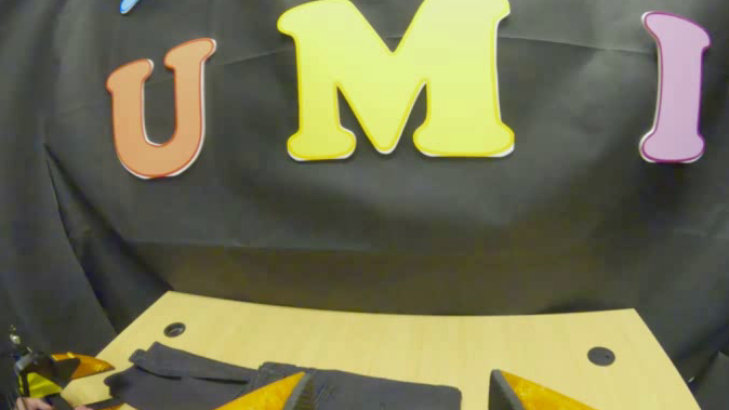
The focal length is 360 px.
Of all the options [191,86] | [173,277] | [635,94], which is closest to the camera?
[635,94]

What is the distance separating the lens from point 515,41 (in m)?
0.399

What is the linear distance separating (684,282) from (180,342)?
3.379 feet

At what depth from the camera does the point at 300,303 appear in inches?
26.42

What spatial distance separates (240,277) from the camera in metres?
0.659

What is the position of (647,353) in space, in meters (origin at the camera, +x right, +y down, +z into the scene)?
(0.491, 0.282, 0.398)

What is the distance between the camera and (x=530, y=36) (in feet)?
1.283

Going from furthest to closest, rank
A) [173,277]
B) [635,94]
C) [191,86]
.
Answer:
[173,277]
[191,86]
[635,94]

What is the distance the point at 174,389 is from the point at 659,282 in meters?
0.909

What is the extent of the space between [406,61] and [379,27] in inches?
2.82

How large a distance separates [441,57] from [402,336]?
0.521 m

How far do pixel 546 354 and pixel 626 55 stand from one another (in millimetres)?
564

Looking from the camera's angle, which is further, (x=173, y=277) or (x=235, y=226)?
(x=173, y=277)

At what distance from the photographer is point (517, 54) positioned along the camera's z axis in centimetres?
40.4

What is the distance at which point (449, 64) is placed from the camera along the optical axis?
429 millimetres

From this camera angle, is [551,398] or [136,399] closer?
[551,398]

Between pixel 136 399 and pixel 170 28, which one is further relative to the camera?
pixel 170 28

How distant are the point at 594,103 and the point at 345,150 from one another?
0.375 metres

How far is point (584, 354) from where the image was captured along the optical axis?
445 millimetres

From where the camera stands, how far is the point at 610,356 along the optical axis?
0.422m

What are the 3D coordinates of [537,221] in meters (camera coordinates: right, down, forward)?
(0.260, 0.024, 0.478)

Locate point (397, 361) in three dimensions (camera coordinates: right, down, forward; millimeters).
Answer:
(50, 291, 513)

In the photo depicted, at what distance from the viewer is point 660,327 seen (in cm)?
49.0
